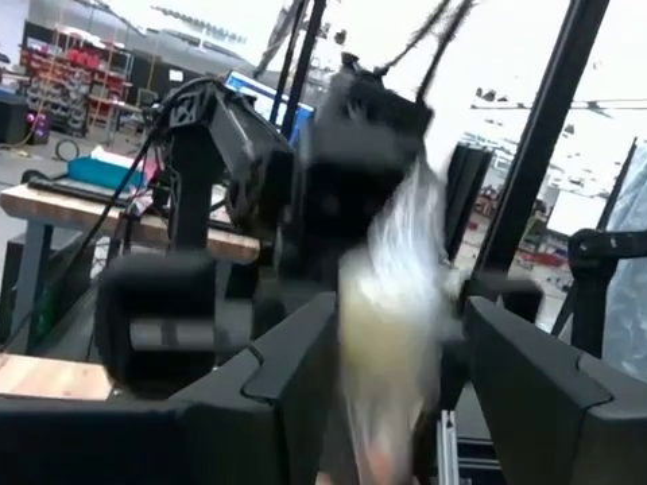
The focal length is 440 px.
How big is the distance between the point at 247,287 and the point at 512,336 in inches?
67.32

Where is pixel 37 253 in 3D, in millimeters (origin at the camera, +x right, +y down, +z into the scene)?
(-892, 36, 1447)

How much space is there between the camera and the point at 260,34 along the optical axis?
4.879 metres

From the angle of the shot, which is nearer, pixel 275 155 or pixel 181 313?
pixel 181 313

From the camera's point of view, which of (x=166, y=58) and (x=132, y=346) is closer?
(x=132, y=346)

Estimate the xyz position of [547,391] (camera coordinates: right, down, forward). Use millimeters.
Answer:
(34, 23, 63)

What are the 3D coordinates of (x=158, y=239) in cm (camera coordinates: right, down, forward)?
(-53.2, -1.1, 147.3)

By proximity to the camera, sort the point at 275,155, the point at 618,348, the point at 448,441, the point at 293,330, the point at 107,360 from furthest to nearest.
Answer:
the point at 618,348, the point at 448,441, the point at 275,155, the point at 107,360, the point at 293,330

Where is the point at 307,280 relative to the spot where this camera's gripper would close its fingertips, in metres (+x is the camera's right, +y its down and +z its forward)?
(-0.027, -0.003, 0.086)

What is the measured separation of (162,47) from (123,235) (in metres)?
4.160

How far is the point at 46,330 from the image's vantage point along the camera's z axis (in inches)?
70.60

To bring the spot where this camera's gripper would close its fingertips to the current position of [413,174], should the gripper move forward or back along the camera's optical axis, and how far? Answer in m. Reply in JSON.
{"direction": "forward", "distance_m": 0.079}

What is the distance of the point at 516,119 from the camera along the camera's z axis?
506.1 centimetres

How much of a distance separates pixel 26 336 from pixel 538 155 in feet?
5.578

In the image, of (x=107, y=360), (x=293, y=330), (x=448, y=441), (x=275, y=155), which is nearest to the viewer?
(x=293, y=330)

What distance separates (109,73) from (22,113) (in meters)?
1.010

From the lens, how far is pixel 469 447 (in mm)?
673

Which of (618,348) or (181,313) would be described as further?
(618,348)

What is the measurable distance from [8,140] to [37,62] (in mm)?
886

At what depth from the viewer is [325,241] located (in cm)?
20.0

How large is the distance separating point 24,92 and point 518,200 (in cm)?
574.8

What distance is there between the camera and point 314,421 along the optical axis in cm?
7.6

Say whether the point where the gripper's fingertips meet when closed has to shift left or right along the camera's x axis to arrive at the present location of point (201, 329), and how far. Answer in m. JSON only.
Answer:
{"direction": "left", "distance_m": 0.071}

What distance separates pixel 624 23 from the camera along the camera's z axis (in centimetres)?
351.4

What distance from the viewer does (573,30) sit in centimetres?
48.7

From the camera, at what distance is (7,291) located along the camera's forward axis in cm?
193.7

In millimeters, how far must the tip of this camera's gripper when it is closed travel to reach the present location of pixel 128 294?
118
